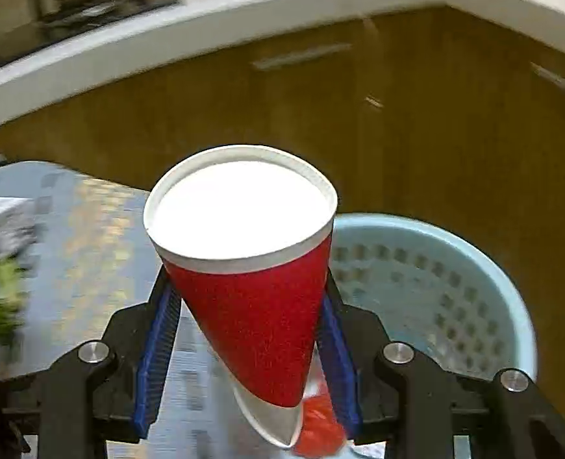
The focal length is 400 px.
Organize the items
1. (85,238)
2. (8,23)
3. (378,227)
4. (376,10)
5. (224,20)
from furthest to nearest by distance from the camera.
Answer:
1. (8,23)
2. (376,10)
3. (224,20)
4. (378,227)
5. (85,238)

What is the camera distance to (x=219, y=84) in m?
0.494

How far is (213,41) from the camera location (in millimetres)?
441

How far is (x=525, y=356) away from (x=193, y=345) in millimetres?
237

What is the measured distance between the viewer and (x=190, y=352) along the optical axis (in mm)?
241

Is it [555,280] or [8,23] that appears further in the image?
[8,23]

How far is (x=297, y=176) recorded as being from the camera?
0.372 ft

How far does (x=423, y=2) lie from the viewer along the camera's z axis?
50.4 centimetres

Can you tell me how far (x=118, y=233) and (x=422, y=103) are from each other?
0.556 meters

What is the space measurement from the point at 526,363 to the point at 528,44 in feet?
1.312

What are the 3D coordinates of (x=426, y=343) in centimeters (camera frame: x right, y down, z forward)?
(16.3, 13.1, 42.0)

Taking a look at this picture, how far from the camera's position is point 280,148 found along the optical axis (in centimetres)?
59.9

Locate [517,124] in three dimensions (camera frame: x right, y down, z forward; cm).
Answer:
(34.7, -14.0, 49.9)

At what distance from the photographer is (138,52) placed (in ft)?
1.359

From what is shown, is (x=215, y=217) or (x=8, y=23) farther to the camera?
(x=8, y=23)

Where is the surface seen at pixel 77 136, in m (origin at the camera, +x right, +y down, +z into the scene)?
(-0.265, -0.117, 0.460)

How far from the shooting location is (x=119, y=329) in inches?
3.42

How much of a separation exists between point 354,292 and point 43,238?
0.316 meters

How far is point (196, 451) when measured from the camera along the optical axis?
0.649ft

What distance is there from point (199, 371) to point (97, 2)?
2.126 feet

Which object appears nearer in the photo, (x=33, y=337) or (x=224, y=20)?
(x=33, y=337)

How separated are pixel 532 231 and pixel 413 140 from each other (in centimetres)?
27.6

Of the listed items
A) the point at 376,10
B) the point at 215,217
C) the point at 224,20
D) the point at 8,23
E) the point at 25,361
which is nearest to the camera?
the point at 215,217
